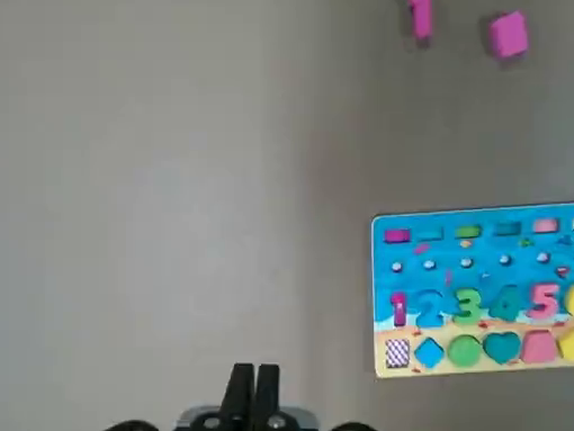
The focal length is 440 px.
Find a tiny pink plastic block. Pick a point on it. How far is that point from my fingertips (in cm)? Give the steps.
Where the fingertips would meet: at (258, 387), depth ≈ 15.6 cm
Tiny pink plastic block: at (510, 42), depth ≈ 38.2 cm
Forward = object depth − fingertip depth = 38.2 − 15.6 = 22.6 cm
Right of the fingertips ≈ 21.1 cm
Down from the fingertips ≈ -23.1 cm
Straight-line distance = √(forward² + right² + down²) = √(22.6² + 21.1² + (-23.1)²) = 38.6 cm
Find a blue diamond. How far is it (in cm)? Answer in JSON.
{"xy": [428, 352], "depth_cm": 46.8}
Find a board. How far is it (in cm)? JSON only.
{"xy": [522, 287], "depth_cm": 44.9}
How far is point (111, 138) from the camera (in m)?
0.421
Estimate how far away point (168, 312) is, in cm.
46.6
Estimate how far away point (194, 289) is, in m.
0.459
